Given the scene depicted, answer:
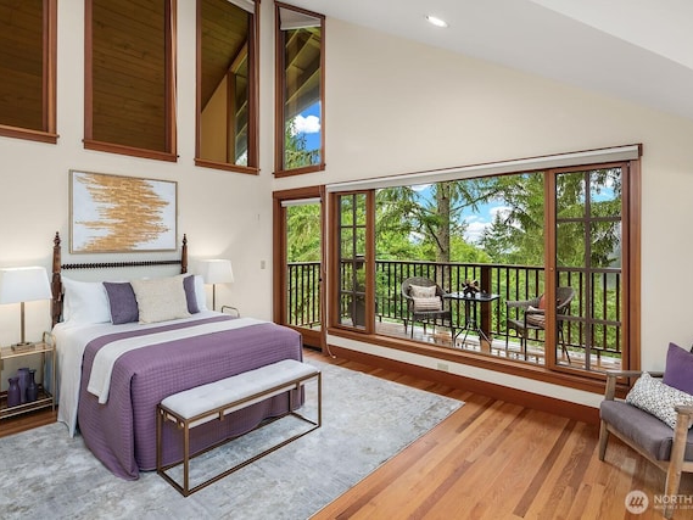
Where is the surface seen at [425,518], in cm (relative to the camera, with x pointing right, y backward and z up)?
(41, -204, -133)

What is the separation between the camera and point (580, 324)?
3.25 metres

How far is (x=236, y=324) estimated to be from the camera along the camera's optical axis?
3422 mm

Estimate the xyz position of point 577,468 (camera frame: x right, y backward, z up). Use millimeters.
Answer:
(1453, -2481, -1308)

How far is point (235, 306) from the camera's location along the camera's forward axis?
5116 mm

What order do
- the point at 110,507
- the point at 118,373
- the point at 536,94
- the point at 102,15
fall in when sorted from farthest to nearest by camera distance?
the point at 102,15, the point at 536,94, the point at 118,373, the point at 110,507

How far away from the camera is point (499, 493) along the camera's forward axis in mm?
2236

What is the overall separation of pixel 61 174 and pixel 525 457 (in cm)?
448

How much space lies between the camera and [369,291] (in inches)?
184

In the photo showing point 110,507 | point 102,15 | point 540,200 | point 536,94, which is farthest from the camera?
point 540,200

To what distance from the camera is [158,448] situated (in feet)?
7.86

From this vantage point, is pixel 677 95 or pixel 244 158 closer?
pixel 677 95

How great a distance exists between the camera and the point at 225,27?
514cm

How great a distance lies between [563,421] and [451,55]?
3.38m

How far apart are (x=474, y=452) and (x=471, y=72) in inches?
126

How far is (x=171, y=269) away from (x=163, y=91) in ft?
7.40

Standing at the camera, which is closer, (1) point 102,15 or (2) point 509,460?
(2) point 509,460

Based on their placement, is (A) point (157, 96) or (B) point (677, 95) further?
(A) point (157, 96)

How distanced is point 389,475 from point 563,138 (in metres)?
2.81

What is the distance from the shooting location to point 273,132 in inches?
216

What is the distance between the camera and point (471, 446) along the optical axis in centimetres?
275

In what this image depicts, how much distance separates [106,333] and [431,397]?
2.77 metres

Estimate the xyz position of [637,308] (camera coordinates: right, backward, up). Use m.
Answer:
(2.14, -2.90, -0.36)
